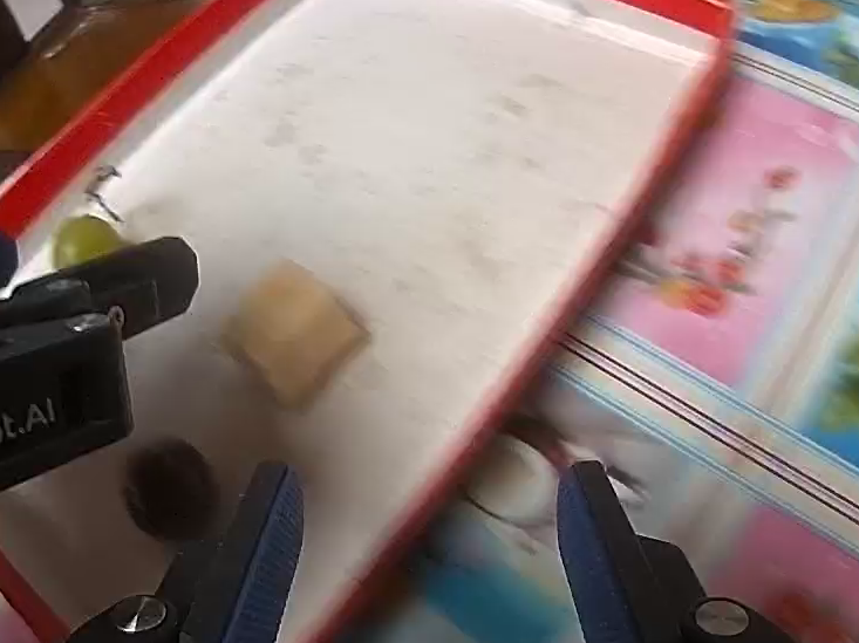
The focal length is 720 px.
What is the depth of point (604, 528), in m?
0.10
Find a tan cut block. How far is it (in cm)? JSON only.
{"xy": [293, 330], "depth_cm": 18.7}
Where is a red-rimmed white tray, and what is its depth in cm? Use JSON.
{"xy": [436, 114], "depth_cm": 25.7}
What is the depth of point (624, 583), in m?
0.08
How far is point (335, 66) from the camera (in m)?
0.28
